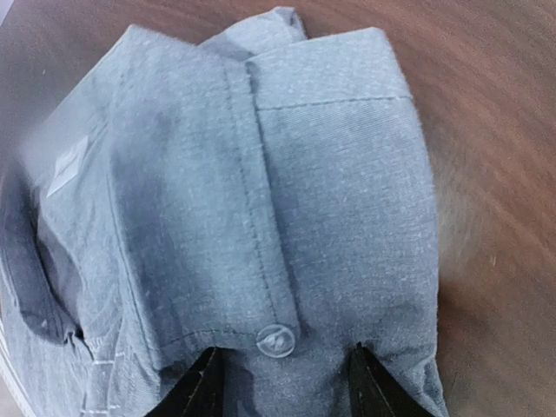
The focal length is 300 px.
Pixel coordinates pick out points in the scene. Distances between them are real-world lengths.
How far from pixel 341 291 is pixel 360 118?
5.2 centimetres

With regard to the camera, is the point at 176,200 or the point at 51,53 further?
the point at 51,53

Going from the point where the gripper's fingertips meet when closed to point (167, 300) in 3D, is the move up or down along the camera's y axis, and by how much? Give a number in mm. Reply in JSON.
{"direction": "up", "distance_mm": 24}

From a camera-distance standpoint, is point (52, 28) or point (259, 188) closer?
point (259, 188)

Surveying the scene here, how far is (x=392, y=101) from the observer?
8.2cm

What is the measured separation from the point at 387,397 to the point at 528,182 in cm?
8.8

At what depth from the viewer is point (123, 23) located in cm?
14.7

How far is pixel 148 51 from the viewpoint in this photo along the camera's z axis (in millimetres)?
92

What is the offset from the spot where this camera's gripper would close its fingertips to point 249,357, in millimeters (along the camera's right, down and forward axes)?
(-12, -5, -4)

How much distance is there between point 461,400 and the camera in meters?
0.087

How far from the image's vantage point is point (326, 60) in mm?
87

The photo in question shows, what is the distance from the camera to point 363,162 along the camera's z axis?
0.274 feet

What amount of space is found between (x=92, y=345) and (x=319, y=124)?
139 millimetres

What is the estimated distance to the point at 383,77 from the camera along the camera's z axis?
83 millimetres

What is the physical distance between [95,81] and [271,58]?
87 millimetres

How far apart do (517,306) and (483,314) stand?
0.59 inches

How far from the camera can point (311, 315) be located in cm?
8.6

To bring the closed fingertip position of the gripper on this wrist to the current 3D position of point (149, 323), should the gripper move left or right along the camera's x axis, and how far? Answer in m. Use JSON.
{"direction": "left", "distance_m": 0.046}

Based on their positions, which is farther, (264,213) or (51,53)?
(51,53)

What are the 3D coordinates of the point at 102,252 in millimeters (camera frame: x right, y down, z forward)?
(-76, 19, 108)

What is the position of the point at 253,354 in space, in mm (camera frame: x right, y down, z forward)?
(-9, 48, 88)

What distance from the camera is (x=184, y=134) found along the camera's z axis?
0.088 meters

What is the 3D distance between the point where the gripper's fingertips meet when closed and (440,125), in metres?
0.100

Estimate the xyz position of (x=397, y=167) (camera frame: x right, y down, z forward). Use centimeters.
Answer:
(3.4, -1.2, 8.2)

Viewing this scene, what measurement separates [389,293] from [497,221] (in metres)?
0.049
